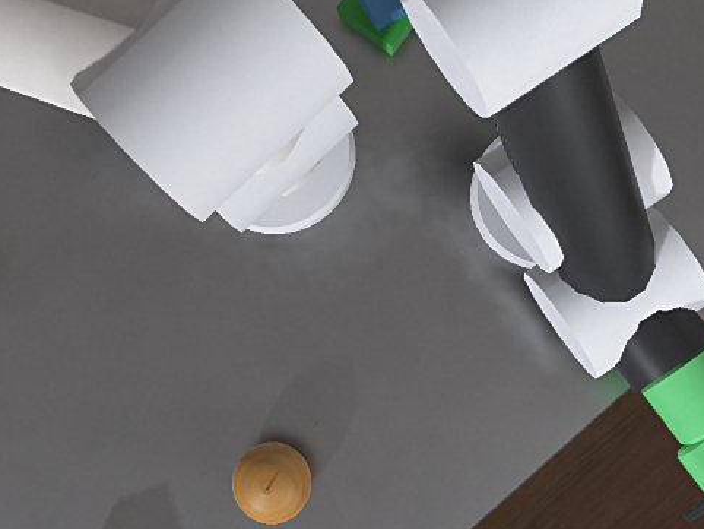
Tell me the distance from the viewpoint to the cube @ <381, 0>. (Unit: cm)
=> 88.1 cm
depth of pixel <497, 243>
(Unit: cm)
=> 90.1 cm
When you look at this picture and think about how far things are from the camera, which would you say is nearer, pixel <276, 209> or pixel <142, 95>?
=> Pixel <142, 95>
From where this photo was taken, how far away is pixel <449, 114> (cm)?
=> 94.1 cm
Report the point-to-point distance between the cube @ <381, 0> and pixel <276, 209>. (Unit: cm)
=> 19.2 cm
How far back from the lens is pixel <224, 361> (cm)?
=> 94.3 cm
